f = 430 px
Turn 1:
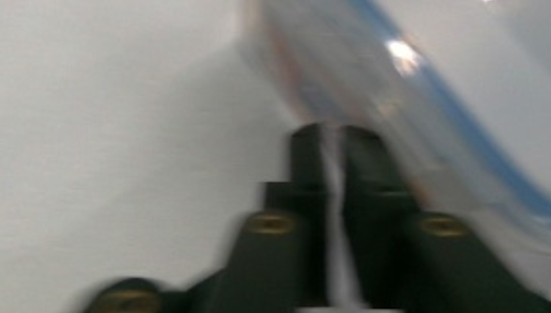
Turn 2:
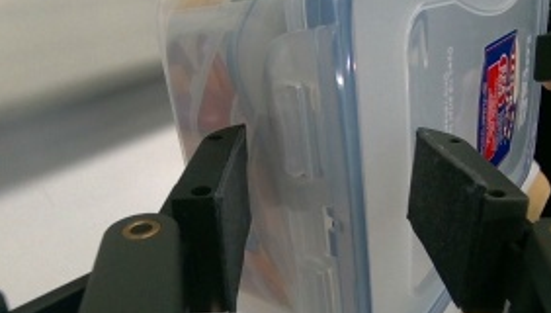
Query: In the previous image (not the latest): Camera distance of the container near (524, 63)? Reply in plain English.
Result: I'd estimate 17 centimeters.
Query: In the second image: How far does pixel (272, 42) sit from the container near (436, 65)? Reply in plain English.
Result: Approximately 8 centimeters.
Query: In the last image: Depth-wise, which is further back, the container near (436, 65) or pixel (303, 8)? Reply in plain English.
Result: The container near (436, 65) lies farther out.
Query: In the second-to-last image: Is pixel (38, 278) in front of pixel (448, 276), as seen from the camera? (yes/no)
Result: no
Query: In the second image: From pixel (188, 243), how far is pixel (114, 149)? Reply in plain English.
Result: About 20 centimeters, straight-line.
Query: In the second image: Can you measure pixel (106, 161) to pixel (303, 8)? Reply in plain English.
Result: Best guess: 19 centimeters.
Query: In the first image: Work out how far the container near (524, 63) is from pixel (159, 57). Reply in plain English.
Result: Roughly 15 centimeters in a straight line.
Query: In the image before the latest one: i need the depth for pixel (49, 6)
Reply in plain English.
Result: I'd estimate 16 centimeters.
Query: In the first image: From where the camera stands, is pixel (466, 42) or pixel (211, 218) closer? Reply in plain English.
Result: Pixel (211, 218), it seems.
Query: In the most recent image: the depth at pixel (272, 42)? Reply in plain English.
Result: 11 centimeters or so.
